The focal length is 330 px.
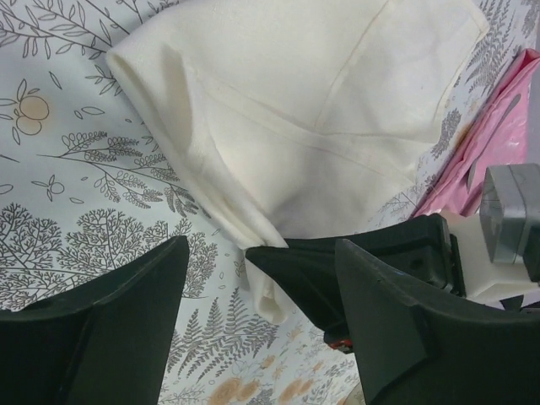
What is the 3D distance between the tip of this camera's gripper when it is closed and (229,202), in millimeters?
54

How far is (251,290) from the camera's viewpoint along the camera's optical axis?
284 mm

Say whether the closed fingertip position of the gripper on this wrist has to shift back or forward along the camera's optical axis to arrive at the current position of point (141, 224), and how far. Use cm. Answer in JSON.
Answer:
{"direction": "forward", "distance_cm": 3.9}

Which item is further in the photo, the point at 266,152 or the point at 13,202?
the point at 266,152

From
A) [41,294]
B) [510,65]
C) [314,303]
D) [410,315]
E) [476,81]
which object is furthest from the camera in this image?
[510,65]

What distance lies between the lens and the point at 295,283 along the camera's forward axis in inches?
9.12

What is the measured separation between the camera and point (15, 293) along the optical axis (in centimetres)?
16.0

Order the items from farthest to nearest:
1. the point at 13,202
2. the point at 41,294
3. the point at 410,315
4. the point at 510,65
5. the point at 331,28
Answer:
1. the point at 510,65
2. the point at 331,28
3. the point at 41,294
4. the point at 13,202
5. the point at 410,315

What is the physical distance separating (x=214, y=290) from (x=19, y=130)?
0.17 m

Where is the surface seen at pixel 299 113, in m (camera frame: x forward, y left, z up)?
(0.222, -0.025, 0.062)

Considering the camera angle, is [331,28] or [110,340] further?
[331,28]

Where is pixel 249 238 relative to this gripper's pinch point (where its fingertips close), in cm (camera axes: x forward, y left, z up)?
(7.4, 0.8, -0.4)

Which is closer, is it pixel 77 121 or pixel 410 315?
pixel 410 315

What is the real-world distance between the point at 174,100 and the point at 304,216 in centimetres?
15.2

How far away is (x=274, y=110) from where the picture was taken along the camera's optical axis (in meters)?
0.21

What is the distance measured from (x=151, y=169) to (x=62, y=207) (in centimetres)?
4.6

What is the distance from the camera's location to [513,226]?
155mm

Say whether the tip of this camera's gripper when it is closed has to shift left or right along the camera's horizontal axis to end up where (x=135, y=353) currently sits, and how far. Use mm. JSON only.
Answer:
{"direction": "left", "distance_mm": 34}

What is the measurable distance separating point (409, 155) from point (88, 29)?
0.29 m

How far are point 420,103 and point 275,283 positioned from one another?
218 millimetres

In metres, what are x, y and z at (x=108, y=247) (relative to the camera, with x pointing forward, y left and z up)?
(0.181, 0.085, -0.023)

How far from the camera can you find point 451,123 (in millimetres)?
396

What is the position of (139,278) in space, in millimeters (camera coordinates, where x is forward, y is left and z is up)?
(95, 36, -21)

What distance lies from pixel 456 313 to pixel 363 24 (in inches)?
8.48

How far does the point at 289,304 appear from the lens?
271mm

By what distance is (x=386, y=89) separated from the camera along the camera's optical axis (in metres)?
0.27

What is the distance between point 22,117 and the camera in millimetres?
132
